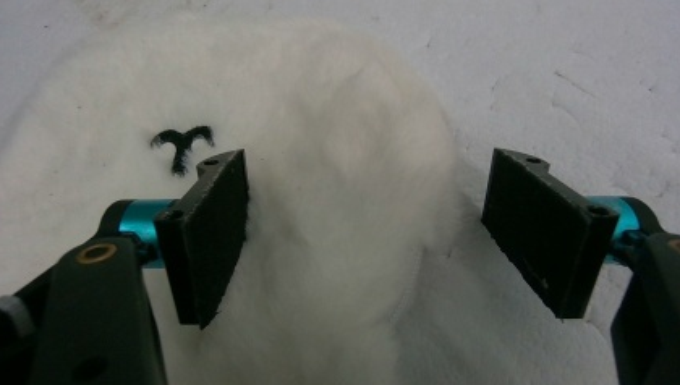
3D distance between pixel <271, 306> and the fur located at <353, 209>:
3.5 cm.
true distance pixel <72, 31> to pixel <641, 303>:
23.0 cm.
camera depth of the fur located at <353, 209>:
9.7 cm.
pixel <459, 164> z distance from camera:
10.8 cm.
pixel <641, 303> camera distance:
5.9 cm.
